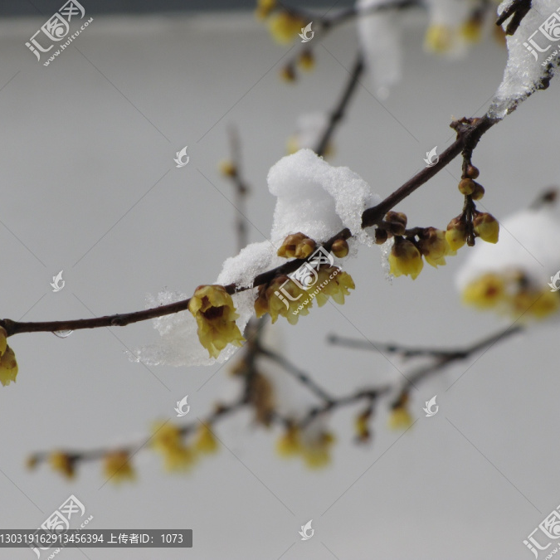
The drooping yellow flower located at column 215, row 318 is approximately 1.2cm in width.
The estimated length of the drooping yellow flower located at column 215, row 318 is 1.9cm.
